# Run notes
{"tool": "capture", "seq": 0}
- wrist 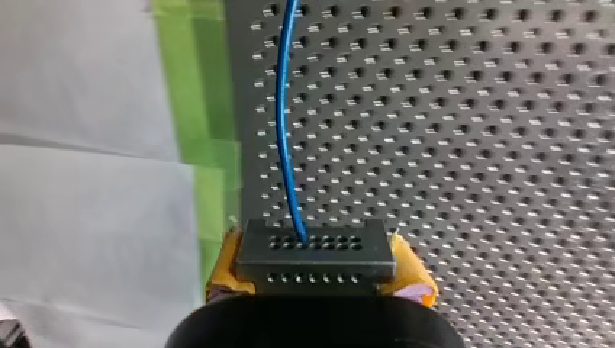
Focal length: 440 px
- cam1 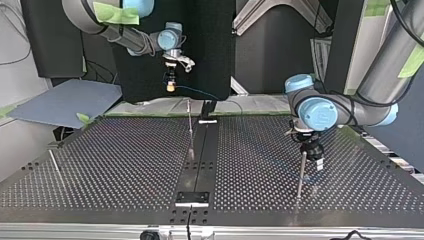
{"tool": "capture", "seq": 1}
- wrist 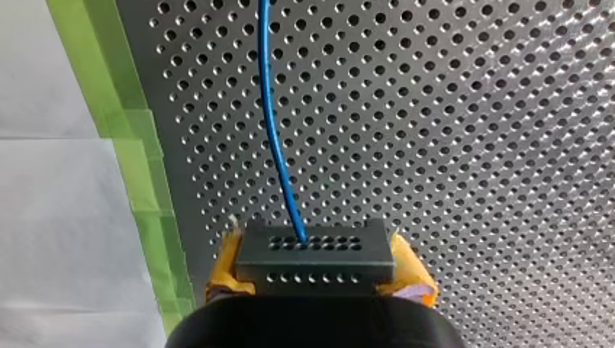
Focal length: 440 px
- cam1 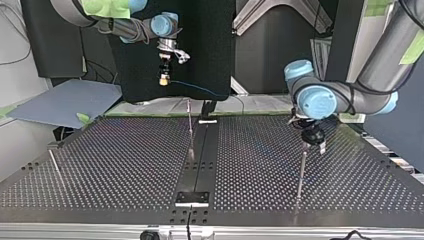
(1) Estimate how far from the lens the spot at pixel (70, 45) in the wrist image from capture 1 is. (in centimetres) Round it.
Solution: 34 cm.
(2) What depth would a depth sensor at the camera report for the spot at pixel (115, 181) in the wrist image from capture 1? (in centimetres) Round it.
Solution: 41 cm or so.
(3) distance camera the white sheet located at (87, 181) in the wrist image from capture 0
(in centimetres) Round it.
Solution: I'd estimate 40 cm.
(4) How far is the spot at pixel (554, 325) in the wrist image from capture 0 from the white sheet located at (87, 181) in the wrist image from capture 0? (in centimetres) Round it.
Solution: approx 46 cm
